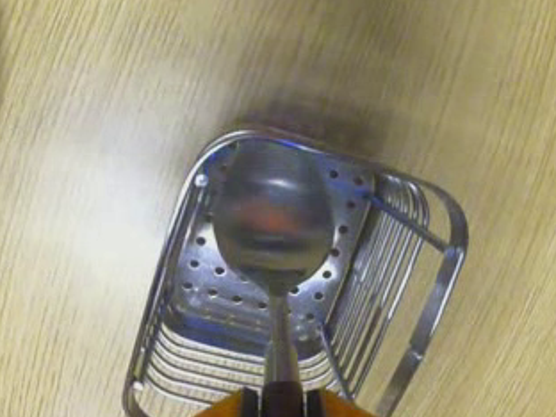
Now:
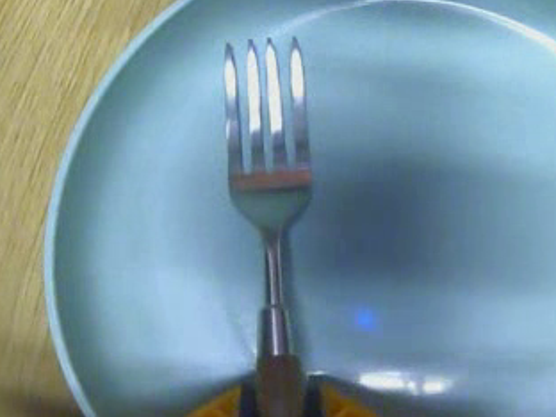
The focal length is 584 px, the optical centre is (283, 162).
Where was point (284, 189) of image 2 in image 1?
out of view
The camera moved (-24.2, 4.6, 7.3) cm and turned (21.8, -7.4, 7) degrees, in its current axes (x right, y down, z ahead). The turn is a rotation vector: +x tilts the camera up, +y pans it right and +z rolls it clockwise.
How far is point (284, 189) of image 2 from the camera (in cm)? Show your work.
Same point in image 1: out of view, so can't triangulate
Depth ≈ 17.1 cm
